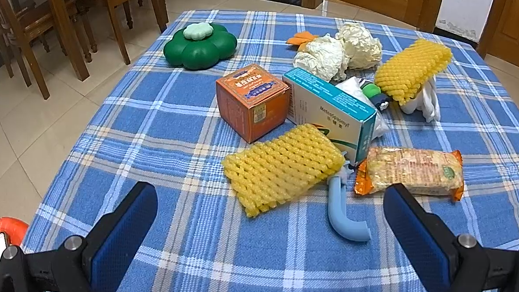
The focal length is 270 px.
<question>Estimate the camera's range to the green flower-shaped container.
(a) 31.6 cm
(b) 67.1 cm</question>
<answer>a</answer>
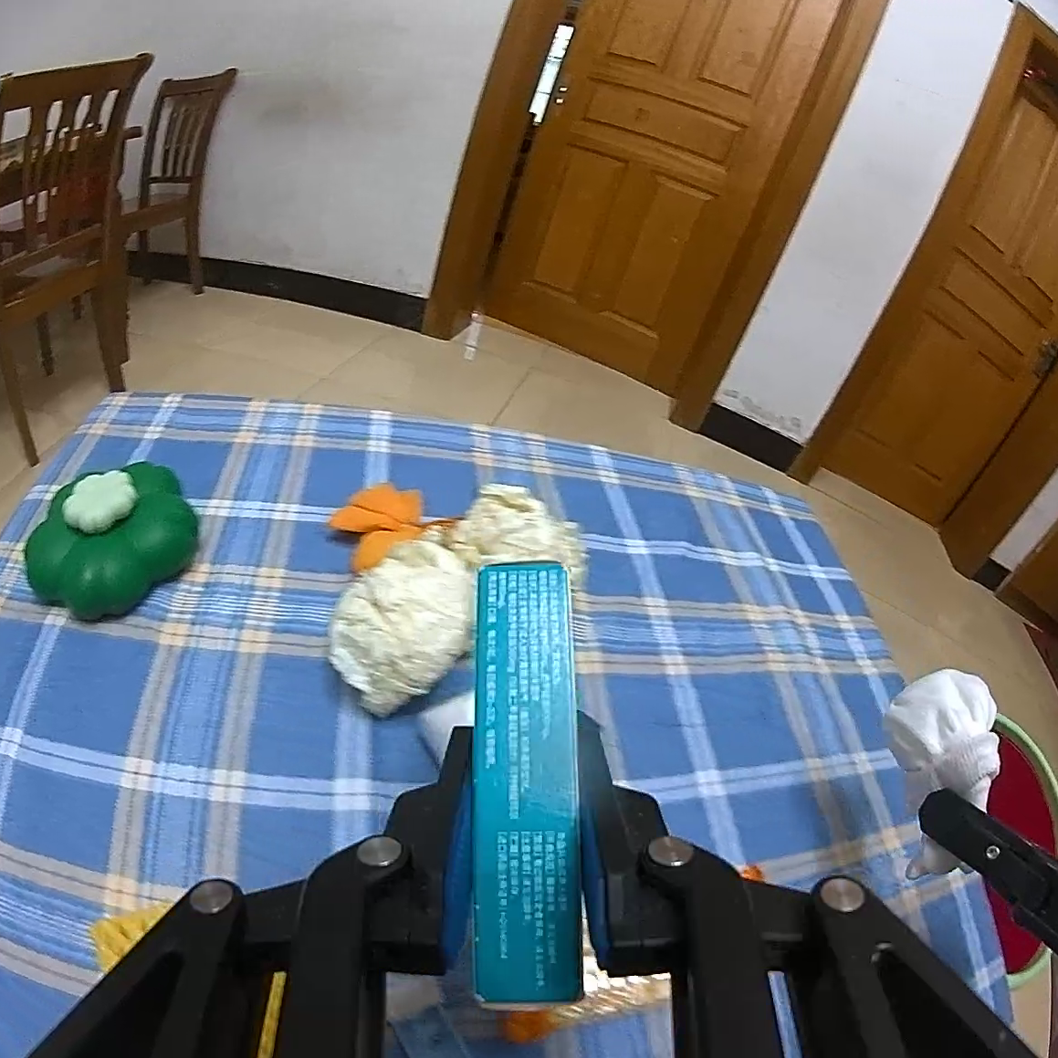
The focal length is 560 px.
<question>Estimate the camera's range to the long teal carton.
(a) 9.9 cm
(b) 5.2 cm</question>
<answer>a</answer>
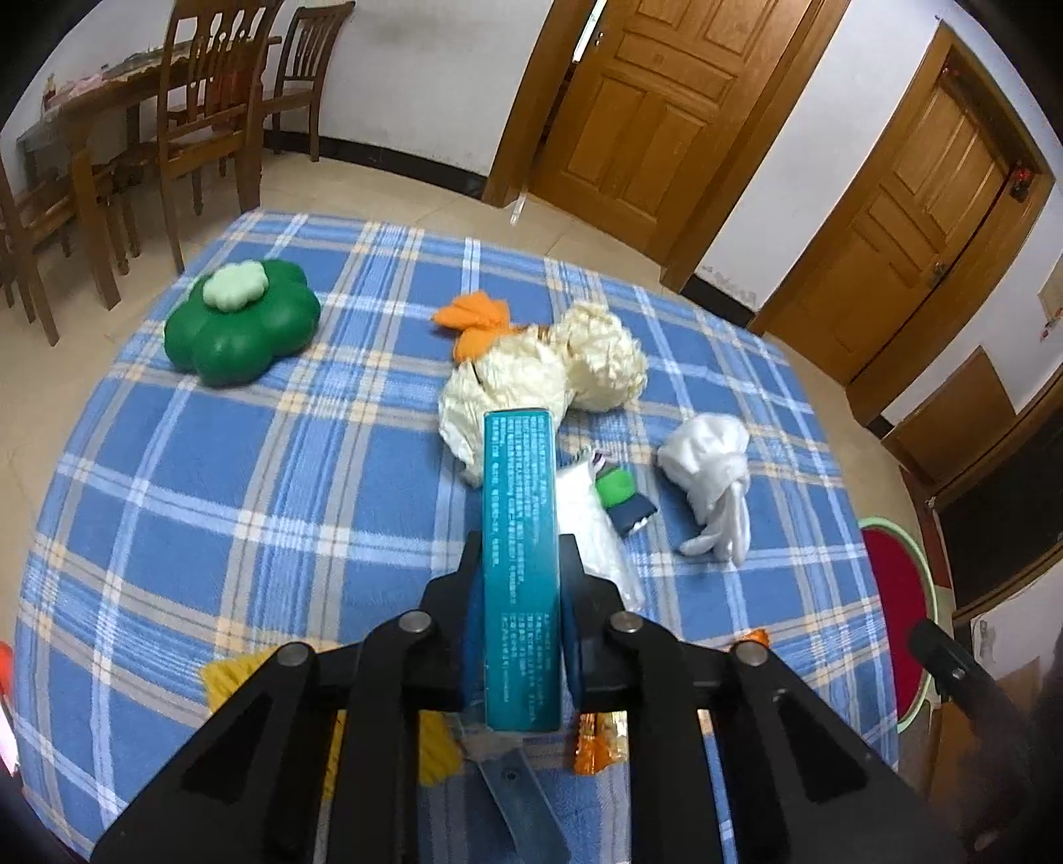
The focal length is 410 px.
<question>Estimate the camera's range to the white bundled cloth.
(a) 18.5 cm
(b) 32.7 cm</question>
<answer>a</answer>
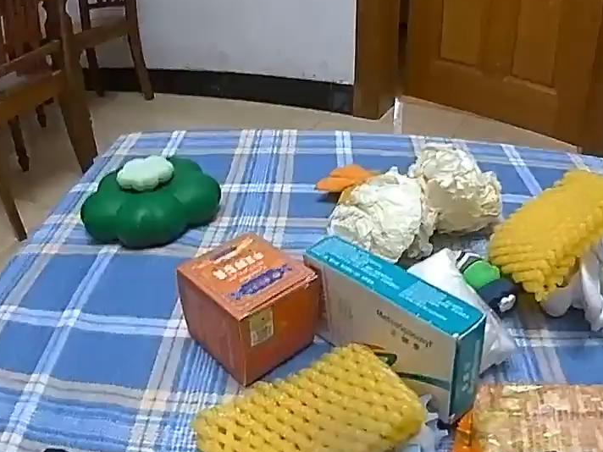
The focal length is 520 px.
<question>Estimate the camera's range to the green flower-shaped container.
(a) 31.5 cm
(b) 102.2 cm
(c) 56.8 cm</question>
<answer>a</answer>
